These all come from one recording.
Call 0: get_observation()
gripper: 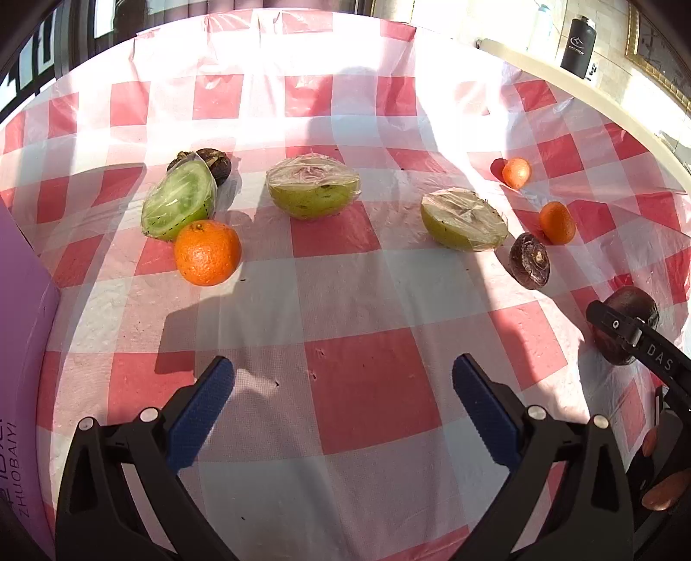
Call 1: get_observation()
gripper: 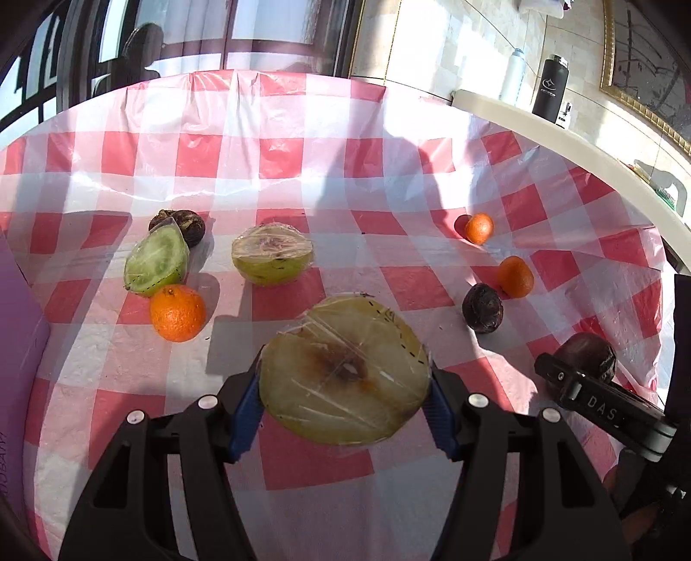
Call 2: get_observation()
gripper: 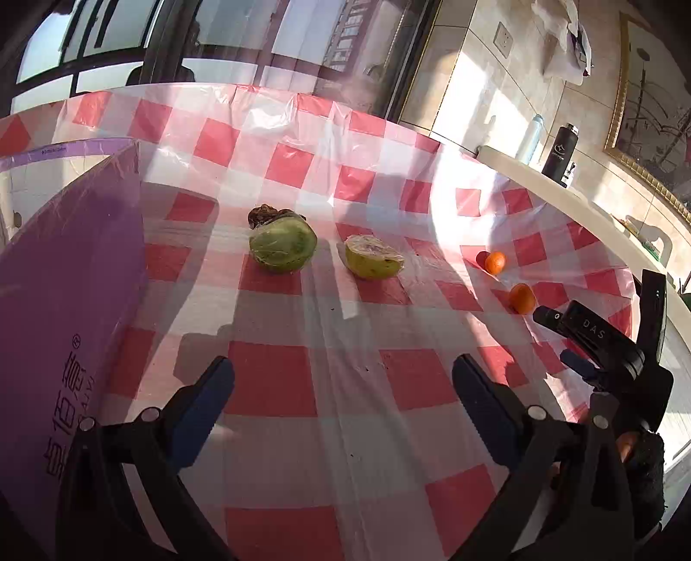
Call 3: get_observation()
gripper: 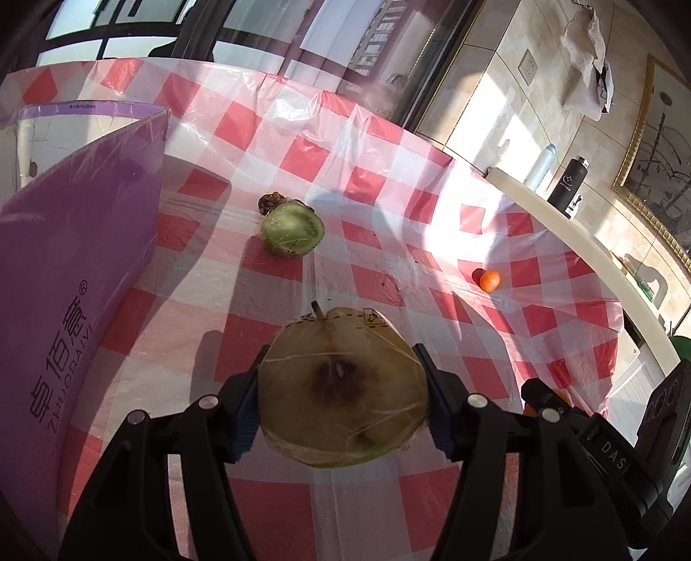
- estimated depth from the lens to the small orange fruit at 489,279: 412 mm.
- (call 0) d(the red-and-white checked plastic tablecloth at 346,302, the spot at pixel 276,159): 177 mm.
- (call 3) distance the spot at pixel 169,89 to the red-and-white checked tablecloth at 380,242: 391 mm.
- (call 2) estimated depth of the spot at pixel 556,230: 352 mm.
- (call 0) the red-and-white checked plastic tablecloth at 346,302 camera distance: 146 mm.
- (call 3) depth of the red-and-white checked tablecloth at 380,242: 387 mm.
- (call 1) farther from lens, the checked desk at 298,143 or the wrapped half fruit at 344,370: The checked desk.
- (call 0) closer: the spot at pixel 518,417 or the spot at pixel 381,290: The spot at pixel 518,417.
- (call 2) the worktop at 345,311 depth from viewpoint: 234 mm.
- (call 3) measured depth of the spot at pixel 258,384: 89 mm.
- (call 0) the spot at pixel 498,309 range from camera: 155 mm.
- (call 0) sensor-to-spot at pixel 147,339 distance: 115 mm.
